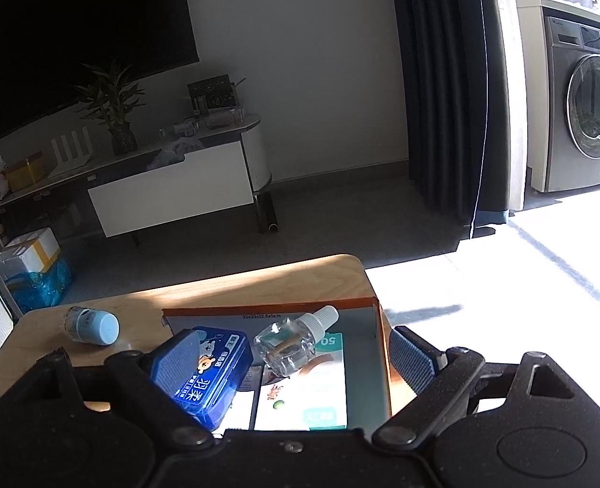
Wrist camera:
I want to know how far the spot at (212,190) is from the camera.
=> 115.2 cm
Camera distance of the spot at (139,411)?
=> 6.1 cm
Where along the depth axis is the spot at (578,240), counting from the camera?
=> 98.7 cm
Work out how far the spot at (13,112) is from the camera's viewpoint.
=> 118.7 cm
